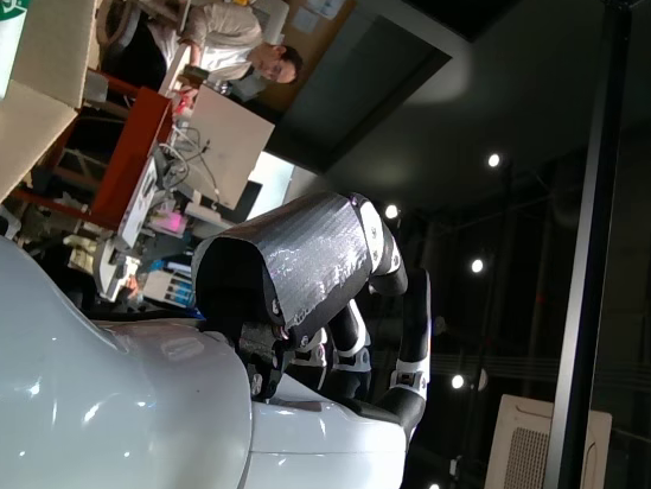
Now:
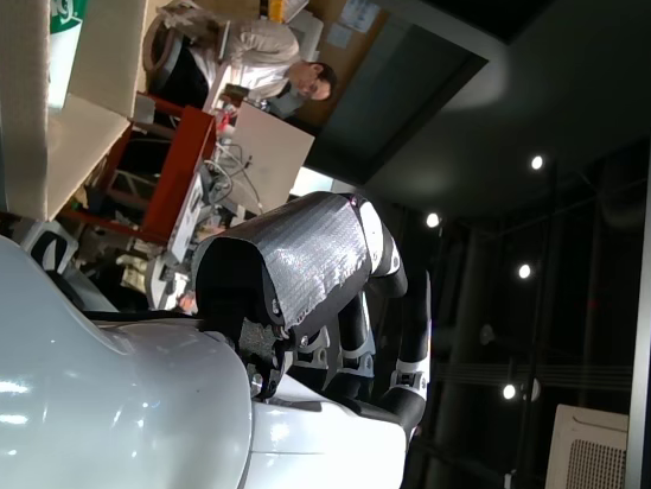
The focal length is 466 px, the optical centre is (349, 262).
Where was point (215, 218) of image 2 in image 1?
[169, 203]
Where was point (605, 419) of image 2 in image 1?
[545, 409]
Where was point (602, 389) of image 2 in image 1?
[545, 380]
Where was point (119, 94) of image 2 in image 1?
[66, 82]
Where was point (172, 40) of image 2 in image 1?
[129, 14]
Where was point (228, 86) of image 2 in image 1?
[187, 67]
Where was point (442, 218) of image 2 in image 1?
[401, 210]
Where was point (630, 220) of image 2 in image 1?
[577, 220]
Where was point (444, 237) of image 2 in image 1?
[402, 229]
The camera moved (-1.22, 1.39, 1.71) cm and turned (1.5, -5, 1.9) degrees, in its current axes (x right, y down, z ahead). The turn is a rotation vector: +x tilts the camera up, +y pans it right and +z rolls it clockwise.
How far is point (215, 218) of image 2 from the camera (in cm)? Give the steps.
Match in image 1: (169, 203)
Lens distortion: small
Corrected for the turn = (169, 203) rotated by (-1.5, 5, -1.9) degrees = (213, 222)
Parallax in y = 222 − 218 = 4 px, too small to triangulate
Estimated depth ≈ 183.9 cm
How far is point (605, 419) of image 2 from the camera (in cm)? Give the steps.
Match in image 1: (545, 409)
Lens distortion: small
Corrected for the turn = (545, 409) rotated by (-1.5, 5, -1.9) degrees = (602, 422)
Parallax in x = 602 − 605 = -3 px, too small to triangulate
Estimated depth ≈ 255.7 cm
